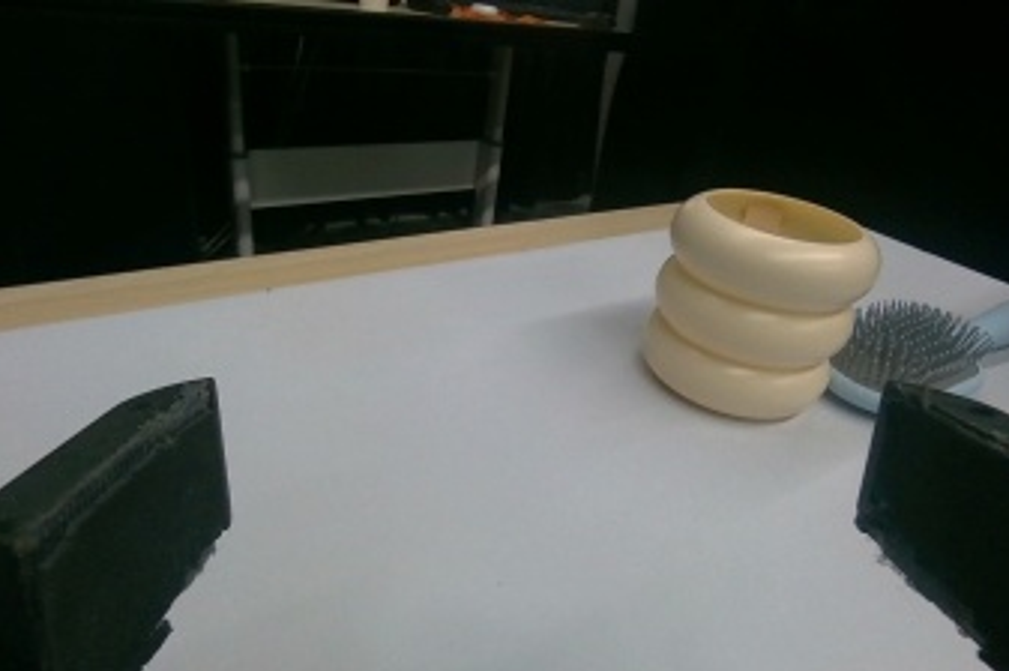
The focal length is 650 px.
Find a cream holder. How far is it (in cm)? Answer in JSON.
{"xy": [764, 277], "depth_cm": 30.0}
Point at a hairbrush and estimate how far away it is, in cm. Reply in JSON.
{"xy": [914, 345], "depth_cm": 37.9}
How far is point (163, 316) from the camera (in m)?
0.367
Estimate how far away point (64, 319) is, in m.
0.381
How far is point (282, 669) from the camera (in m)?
0.202
